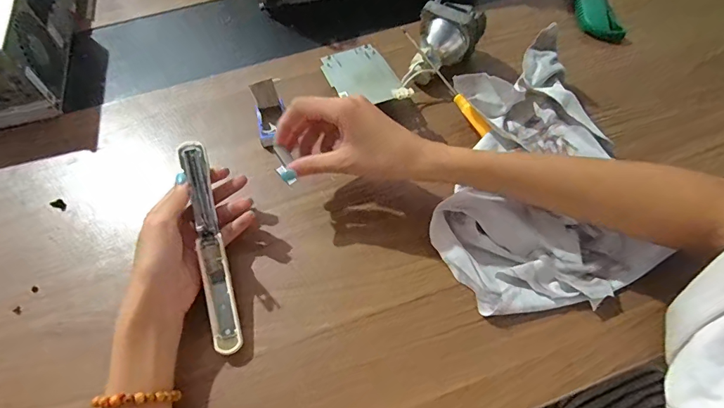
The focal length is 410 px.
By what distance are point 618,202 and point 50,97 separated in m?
0.548

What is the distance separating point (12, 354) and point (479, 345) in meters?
0.365

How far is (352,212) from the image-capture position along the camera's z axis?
0.378m

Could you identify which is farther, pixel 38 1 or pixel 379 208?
pixel 38 1

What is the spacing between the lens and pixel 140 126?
44.3 cm

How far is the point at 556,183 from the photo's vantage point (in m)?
0.304

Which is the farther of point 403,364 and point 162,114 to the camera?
point 162,114

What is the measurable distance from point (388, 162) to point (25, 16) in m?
0.425

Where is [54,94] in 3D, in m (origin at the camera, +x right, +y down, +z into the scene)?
(-0.341, -0.121, 0.459)

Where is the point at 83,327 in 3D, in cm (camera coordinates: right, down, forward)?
(-23.0, 10.2, 34.2)

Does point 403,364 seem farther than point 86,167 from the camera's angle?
No

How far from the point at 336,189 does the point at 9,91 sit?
1.141 ft

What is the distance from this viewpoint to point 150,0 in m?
0.564

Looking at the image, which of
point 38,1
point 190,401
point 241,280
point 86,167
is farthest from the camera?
point 38,1

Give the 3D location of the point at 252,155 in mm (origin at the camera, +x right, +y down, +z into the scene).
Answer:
(-109, -48, 412)

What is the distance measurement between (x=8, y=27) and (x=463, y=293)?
49.4cm

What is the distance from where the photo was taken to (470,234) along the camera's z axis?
347mm

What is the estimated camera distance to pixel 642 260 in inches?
13.05

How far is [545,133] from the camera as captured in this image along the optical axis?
0.388 m

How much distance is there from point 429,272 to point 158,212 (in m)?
0.217

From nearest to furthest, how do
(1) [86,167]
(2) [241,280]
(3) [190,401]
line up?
(3) [190,401], (2) [241,280], (1) [86,167]

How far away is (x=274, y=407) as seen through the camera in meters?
0.296

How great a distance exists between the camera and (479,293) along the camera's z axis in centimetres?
33.3
